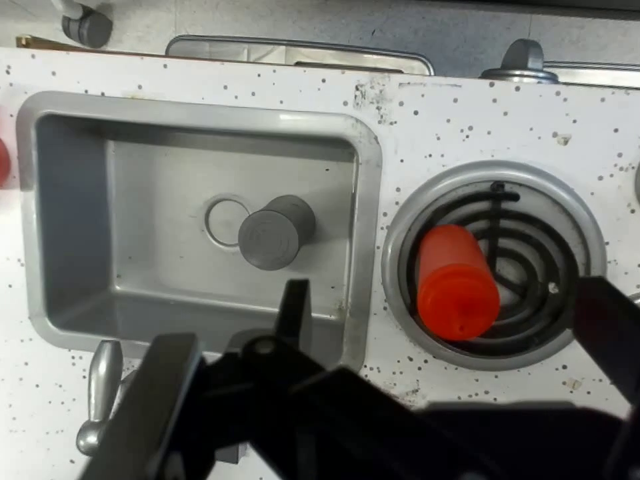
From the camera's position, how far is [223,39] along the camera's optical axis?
0.472 m

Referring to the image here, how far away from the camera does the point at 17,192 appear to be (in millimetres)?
368

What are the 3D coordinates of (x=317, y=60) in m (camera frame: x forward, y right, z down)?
(0.445, -0.002, -0.163)

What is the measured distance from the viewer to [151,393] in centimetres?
9.3

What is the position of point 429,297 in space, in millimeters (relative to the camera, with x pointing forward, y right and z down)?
(210, 48, 25)

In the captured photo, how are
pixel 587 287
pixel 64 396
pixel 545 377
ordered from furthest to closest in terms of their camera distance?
pixel 64 396 → pixel 545 377 → pixel 587 287

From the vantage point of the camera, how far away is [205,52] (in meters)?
0.467

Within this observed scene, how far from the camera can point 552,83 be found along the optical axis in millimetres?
284

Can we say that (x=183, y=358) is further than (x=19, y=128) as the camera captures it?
No

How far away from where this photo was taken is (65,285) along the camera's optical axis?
394mm

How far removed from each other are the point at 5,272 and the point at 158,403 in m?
0.358

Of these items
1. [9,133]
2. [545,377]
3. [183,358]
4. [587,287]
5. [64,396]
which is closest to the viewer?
[183,358]

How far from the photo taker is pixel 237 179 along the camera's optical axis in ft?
1.309

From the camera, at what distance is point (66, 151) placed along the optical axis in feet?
1.246

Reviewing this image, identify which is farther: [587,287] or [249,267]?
[249,267]

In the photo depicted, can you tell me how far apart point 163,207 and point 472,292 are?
29.2cm

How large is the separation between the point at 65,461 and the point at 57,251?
17.0 centimetres

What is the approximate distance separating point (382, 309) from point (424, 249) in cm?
7.2

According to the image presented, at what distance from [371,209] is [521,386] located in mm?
162

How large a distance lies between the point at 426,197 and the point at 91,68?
23.6 centimetres

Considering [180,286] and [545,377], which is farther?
[180,286]

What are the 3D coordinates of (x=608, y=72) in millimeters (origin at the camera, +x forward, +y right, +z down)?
(386, 238, -139)

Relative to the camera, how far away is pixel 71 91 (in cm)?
34.2
